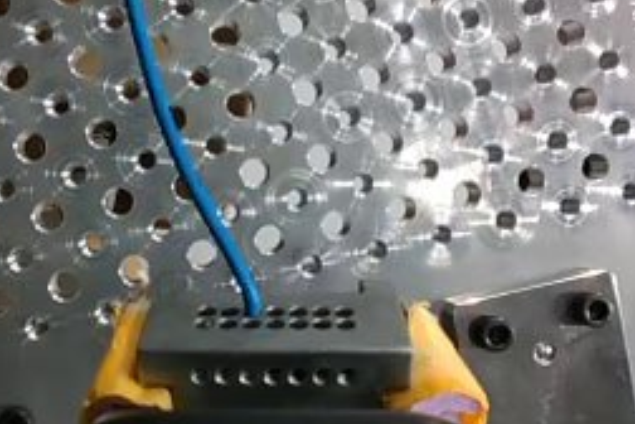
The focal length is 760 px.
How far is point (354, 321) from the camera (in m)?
0.118
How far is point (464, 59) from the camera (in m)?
0.223
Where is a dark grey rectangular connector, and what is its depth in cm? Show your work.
Location: (321, 354)
Edge pixels: (139, 356), (408, 346)
Apparent size = sqrt((408 - 139)**2 + (356 - 346)**2) = 269 px
Actual size ~ 4.0 cm
Distance from the camera = focal length * actual size / apparent size = 760 * 4.0 / 269 = 11.3 cm
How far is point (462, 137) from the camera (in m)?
0.224
